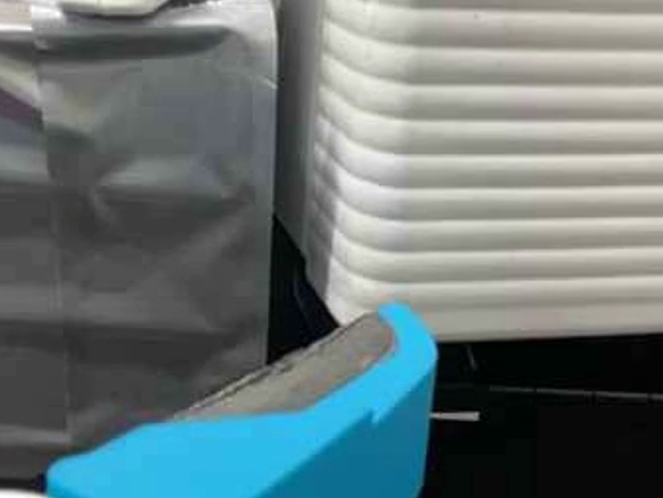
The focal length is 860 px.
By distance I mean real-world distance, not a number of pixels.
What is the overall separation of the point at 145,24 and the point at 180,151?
0.099 feet

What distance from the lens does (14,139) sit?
19.0cm

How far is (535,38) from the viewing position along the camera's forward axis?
0.18 meters

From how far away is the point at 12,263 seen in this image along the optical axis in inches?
8.08

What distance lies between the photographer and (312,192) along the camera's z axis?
0.22 meters

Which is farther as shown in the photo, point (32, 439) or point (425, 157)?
point (32, 439)

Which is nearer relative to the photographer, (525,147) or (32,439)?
(525,147)

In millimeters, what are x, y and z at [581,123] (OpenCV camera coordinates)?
(54, -27, 188)

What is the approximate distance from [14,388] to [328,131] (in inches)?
4.13

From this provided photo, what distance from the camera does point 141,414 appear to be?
0.738ft

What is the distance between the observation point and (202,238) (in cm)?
20.5

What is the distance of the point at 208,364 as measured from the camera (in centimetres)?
22.0

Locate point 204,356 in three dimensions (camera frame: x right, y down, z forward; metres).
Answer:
(-0.033, 0.028, 0.219)

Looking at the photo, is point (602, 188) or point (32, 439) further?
point (32, 439)

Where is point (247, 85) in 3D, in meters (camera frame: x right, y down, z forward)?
(-0.019, -0.036, 0.188)

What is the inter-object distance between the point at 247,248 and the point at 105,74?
0.05m

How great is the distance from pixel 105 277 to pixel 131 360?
0.02 m

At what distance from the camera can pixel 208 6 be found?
183 millimetres

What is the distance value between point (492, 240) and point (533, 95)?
3.3cm

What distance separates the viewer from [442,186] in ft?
0.62

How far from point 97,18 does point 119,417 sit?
105 millimetres
